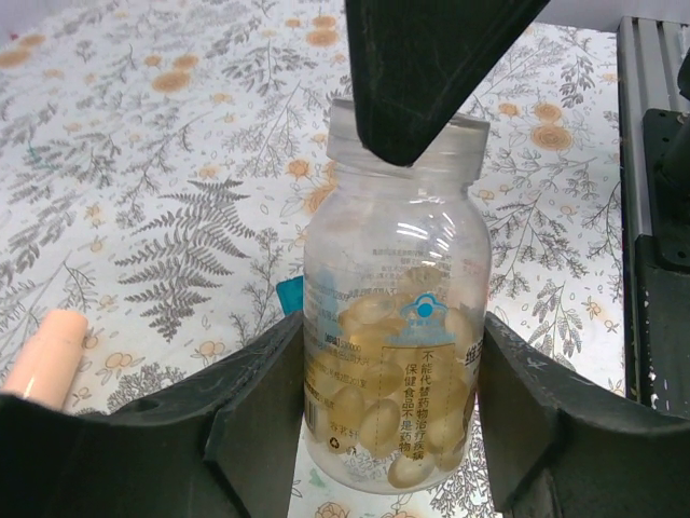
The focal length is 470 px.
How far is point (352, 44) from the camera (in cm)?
8.6
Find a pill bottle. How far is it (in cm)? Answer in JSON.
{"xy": [397, 248], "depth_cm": 10.4}
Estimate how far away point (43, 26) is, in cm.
57.4
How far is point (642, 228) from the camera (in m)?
0.37
